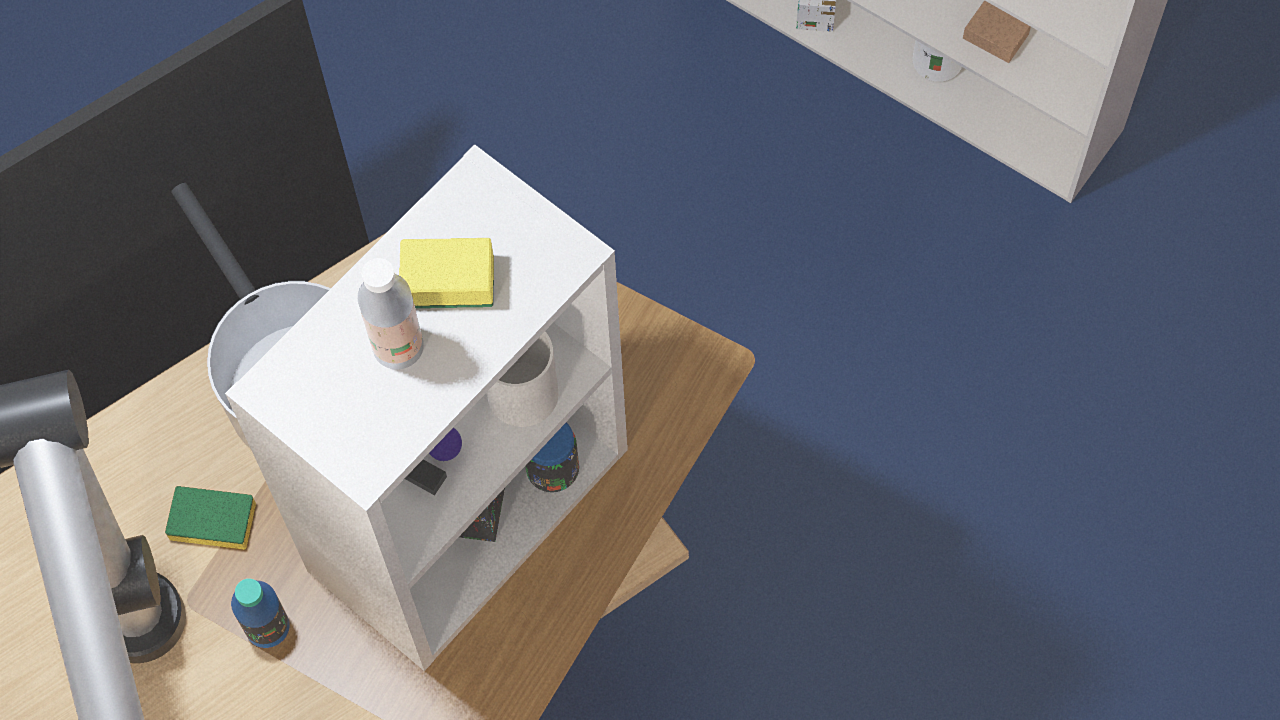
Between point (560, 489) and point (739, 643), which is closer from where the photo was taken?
point (560, 489)

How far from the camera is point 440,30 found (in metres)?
3.994

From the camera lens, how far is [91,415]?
347.8 cm

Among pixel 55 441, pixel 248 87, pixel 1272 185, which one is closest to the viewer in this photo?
pixel 55 441

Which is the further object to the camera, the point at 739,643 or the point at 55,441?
the point at 739,643

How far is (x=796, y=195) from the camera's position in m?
3.848

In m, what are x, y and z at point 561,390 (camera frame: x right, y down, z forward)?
(-0.087, 0.034, 2.579)

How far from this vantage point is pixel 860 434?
3.670m

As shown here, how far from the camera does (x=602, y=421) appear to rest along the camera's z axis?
2.769m

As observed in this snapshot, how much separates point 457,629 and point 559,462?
0.233 m

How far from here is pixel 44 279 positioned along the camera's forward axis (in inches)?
122.40

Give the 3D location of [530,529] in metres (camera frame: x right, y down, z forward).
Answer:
(-0.132, 0.204, 2.790)

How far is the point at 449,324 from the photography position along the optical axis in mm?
2326

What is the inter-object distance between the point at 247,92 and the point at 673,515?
99.9cm

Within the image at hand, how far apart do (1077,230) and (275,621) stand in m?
1.679

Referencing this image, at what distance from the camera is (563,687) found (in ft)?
11.517

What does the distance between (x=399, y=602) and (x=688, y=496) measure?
1.180 meters
